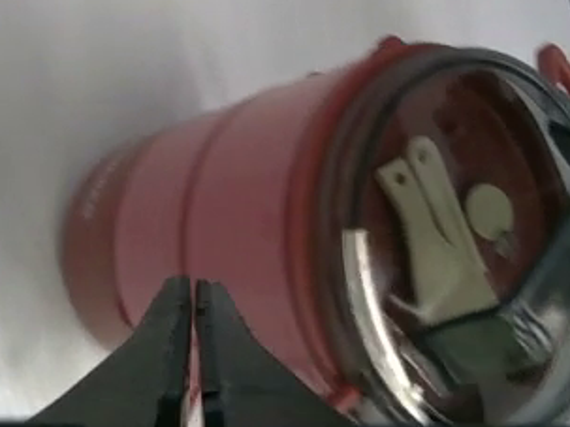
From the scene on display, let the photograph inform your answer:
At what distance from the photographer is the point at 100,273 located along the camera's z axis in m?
0.362

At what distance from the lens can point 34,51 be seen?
1.371ft

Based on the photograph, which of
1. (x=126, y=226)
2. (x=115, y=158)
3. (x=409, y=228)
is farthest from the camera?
(x=115, y=158)

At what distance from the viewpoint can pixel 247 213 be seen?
9.90 inches

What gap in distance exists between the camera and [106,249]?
0.352 metres

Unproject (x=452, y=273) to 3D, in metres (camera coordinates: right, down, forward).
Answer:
(0.060, 0.022, 0.273)

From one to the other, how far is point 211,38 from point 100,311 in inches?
8.32

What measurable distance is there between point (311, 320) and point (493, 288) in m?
0.091

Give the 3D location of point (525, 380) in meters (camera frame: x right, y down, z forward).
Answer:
(0.085, 0.059, 0.271)

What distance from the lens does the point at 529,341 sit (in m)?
0.227

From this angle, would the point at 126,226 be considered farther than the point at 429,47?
Yes

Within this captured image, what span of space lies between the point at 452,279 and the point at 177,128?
15.4cm

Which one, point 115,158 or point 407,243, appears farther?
point 115,158

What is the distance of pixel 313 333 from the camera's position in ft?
0.767

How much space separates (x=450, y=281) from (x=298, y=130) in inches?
3.15

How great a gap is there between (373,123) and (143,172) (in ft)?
0.434

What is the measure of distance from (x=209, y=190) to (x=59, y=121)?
7.40 inches

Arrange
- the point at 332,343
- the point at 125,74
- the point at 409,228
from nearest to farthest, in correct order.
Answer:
1. the point at 332,343
2. the point at 409,228
3. the point at 125,74

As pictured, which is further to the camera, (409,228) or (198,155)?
(198,155)

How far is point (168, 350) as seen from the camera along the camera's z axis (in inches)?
4.04

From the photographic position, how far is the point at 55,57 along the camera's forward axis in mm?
426

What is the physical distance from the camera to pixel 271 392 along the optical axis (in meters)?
0.089

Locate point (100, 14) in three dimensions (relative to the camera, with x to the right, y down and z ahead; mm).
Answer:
(-115, -124, 445)
